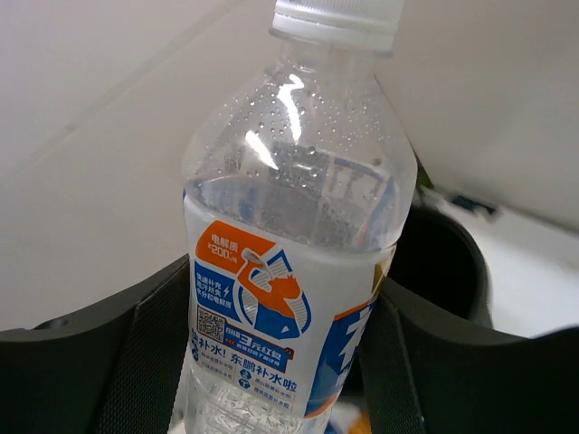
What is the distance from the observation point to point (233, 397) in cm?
12.8

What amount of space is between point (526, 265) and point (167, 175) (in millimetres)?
596

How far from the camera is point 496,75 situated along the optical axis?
1.479ft

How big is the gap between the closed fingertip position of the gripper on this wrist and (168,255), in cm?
51.4

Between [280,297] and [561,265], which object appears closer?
[280,297]

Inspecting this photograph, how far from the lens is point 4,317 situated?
53.3 centimetres

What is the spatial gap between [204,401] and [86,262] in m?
0.51

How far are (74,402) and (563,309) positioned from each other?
0.62 metres

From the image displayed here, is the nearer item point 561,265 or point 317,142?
point 317,142

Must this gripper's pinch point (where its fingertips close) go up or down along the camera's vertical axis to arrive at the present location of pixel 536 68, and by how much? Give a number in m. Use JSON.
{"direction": "up", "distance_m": 0.193}

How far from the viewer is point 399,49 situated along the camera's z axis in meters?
0.55

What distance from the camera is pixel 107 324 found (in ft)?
0.25

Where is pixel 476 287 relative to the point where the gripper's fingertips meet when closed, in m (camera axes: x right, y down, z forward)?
(0.192, 0.048, 0.202)

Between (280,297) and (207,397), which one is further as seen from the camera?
(207,397)

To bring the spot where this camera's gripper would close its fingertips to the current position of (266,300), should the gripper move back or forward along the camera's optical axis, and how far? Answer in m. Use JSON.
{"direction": "back", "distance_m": 0.046}

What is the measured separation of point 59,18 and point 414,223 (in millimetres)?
498

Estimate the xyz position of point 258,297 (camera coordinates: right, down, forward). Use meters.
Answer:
(-0.009, 0.022, 0.104)

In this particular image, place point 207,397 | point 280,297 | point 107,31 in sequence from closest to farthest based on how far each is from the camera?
point 280,297 < point 207,397 < point 107,31

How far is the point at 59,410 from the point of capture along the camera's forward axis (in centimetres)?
6.3

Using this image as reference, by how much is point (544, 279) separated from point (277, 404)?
0.57m

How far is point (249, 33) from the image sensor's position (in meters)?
0.54

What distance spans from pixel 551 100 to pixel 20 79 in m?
0.65

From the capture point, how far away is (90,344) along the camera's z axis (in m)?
0.07

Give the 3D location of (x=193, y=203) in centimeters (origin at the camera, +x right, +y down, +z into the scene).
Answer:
(-2.8, -0.5, 10.4)

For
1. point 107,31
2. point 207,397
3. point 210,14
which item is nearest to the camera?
point 207,397

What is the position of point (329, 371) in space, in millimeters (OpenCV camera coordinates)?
(13, 47, 113)

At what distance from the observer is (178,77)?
518 mm
